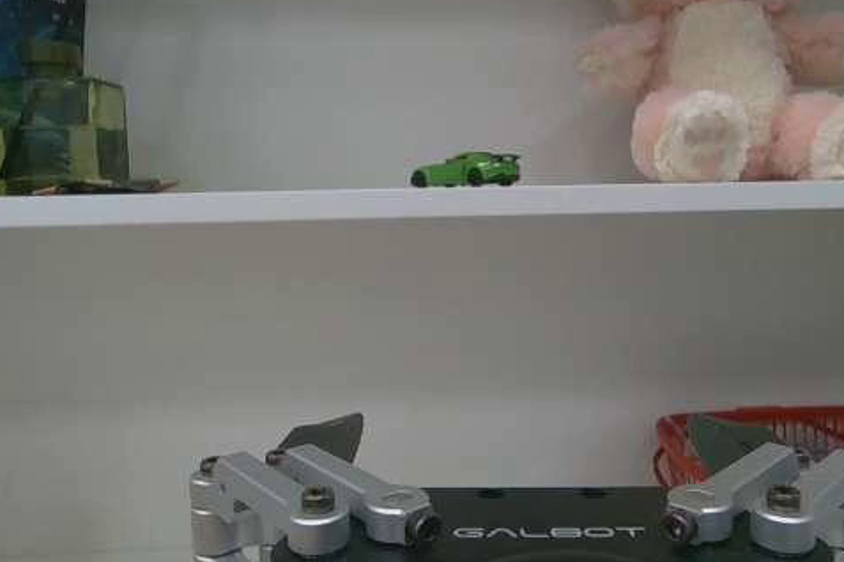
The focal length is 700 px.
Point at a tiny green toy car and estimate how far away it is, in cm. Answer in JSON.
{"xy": [475, 168], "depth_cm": 46.7}
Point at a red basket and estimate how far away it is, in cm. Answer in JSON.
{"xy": [825, 426], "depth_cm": 72.3}
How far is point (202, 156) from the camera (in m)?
0.65
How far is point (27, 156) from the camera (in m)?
0.52
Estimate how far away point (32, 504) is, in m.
0.67
